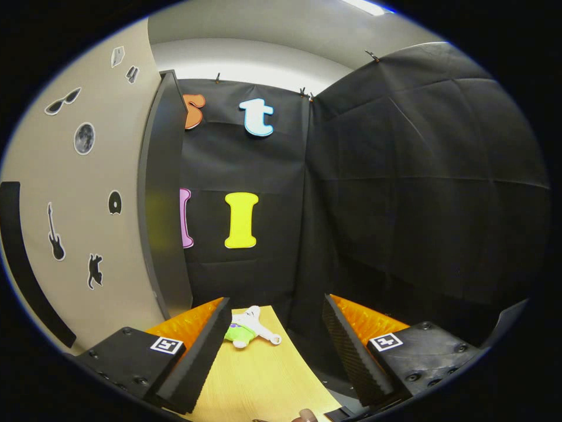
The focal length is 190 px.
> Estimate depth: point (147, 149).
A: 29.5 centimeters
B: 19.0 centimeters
A
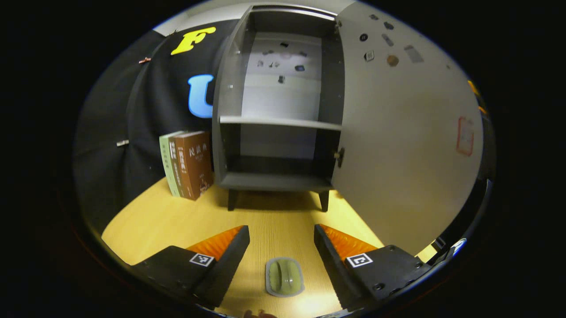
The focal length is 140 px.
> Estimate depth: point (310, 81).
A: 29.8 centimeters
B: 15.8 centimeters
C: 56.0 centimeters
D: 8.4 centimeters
C
